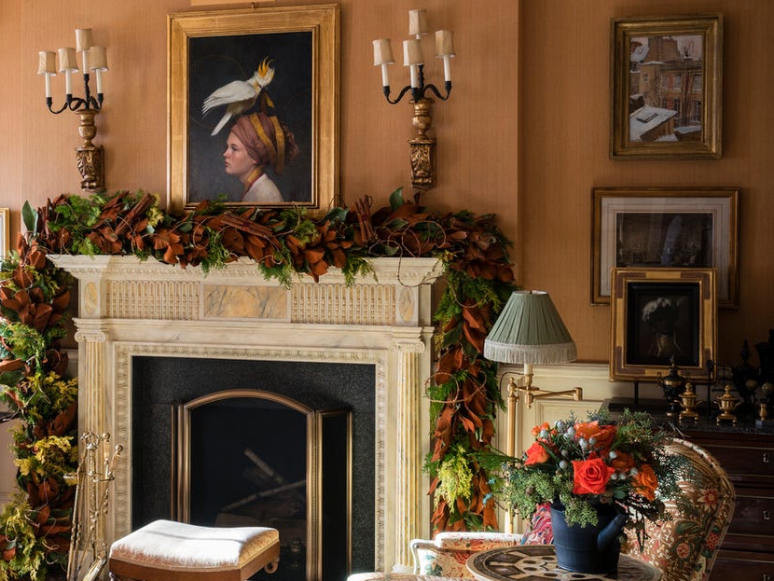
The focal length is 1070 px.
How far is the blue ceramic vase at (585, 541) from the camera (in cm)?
304.9
